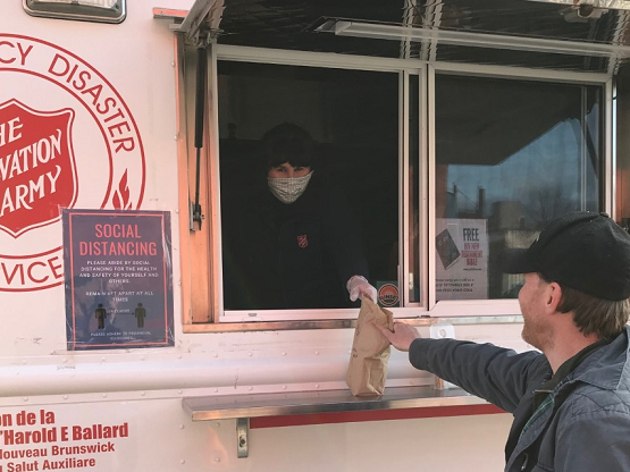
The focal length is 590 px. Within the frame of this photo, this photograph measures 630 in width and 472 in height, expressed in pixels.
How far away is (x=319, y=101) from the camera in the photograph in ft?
10.4

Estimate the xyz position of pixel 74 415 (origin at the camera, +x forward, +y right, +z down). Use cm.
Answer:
(182, -74, 56)

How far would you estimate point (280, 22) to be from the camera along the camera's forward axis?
6.06 ft

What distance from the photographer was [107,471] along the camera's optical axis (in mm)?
1846

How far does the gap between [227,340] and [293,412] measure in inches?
13.1

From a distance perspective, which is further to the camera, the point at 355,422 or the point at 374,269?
the point at 374,269

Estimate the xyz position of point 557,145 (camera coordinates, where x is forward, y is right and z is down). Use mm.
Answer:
(2635, 1098, -408)

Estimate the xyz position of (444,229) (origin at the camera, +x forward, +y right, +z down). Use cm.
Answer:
(245, 54, -3)

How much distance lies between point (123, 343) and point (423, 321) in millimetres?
1056

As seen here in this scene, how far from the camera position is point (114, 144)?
73.2 inches

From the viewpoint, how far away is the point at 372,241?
289cm

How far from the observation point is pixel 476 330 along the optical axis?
2193mm

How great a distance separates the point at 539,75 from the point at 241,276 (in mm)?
1507

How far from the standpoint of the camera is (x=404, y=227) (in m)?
2.27

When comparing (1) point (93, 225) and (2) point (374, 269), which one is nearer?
(1) point (93, 225)

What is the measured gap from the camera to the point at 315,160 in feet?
9.70

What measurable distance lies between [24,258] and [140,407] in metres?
0.58

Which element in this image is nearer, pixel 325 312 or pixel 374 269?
pixel 325 312

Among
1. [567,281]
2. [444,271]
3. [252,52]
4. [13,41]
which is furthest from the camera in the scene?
[444,271]

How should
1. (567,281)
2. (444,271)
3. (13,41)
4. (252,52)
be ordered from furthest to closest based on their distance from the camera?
(444,271), (252,52), (13,41), (567,281)

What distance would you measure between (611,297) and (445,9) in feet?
3.19

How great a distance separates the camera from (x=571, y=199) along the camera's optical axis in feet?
8.58

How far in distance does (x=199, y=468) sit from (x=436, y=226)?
4.26ft
